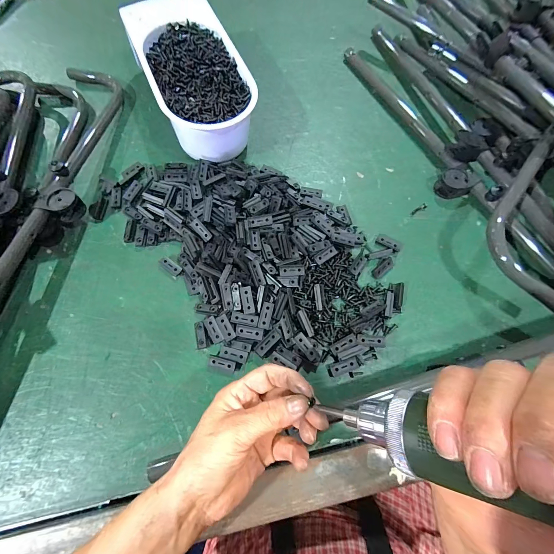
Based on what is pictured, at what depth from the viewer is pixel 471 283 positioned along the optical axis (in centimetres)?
39.9

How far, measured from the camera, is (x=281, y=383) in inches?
9.24

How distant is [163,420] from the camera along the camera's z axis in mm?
324

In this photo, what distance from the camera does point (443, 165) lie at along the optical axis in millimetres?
467

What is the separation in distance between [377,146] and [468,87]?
198mm

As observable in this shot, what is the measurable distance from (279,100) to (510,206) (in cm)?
40.8

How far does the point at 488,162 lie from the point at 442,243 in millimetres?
146

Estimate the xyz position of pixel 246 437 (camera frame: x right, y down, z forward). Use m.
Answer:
(-0.023, 0.116, 0.201)

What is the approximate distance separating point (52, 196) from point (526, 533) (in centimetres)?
53.3

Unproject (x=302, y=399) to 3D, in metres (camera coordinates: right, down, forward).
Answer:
(0.019, 0.097, 0.220)

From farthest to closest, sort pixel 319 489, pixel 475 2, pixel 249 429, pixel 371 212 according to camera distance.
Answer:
pixel 475 2
pixel 371 212
pixel 319 489
pixel 249 429

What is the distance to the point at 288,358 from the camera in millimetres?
348

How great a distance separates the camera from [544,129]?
43.3cm

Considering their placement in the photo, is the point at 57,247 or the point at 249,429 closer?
the point at 249,429

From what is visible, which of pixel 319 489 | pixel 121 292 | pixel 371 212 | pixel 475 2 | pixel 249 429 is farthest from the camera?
pixel 475 2

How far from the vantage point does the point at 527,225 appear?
426 millimetres

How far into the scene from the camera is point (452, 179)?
44.3 cm

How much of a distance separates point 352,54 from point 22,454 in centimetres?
82.5

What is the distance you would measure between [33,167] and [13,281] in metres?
0.21

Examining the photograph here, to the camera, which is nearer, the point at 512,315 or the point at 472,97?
the point at 512,315

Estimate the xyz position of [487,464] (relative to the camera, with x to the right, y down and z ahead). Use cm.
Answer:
(7.9, 7.1, 10.9)

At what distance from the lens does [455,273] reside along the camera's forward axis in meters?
0.41

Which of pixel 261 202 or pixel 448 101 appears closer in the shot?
pixel 261 202
